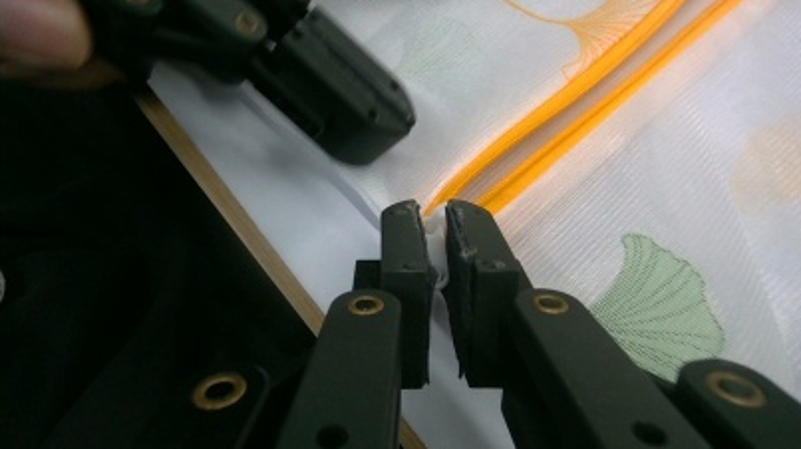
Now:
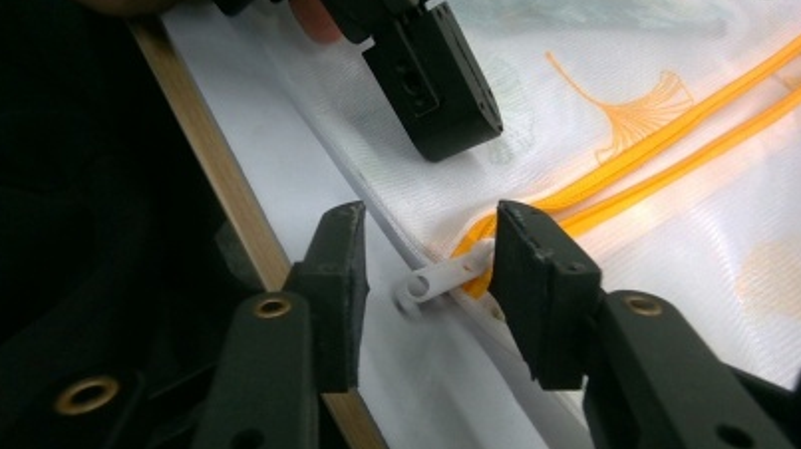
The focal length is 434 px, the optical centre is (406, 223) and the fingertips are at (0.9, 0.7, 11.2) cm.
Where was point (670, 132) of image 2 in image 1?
[646, 27]
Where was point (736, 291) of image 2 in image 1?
[729, 185]
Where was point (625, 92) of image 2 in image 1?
out of view
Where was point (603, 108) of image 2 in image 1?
[566, 24]
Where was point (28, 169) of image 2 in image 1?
[88, 232]
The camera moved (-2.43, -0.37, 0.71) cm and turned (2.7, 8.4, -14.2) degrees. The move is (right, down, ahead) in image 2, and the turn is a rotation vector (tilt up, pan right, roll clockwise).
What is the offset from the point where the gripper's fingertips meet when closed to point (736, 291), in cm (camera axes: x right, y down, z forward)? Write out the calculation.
In image 1: (729, 185)
Lens distortion: small
Corrected for the turn = (729, 185) rotated by (-2.7, -8.4, 14.2) degrees = (637, 274)
Parallax in x = 637 - 736 = -99 px
Pixels from centre = 637 - 406 = 231 px
Depth = (focal length * move right - pixels from centre * move ahead) / parallax = (434 * (-2.43) - 231 * 0.71) / (-99) = (-1054.62 - 164.01) / (-99) = -1218.63 / (-99) = 12.3 cm
Right of the camera = (x - centre x) * depth / focal length = (736 - 406) * 12.3 / 434 = 9.4 cm
Down from the camera = (y - centre y) * depth / focal length = (291 - 223) * 12.3 / 434 = 1.9 cm
Offset = (right, down, depth) - fingertips = (9.4, 1.9, 12.3) - (0.9, 0.7, 11.2) = (8.5, 1.2, 1.1) cm
Between the fingers? no
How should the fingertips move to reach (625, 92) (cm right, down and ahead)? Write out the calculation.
In image 1: out of view, so can't triangulate
Depth: about 16.2 cm
Right of the camera = (x - centre x) * depth / focal length = (625 - 406) * 16.2 / 434 = 8.2 cm
Down from the camera = (y - centre y) * depth / focal length = (92 - 223) * 16.2 / 434 = -4.9 cm
Offset = (right, down, depth) - fingertips = (8.2, -4.9, 16.2) - (0.9, 0.7, 11.2) = (7.3, -5.6, 5.0) cm
Between the fingers? no
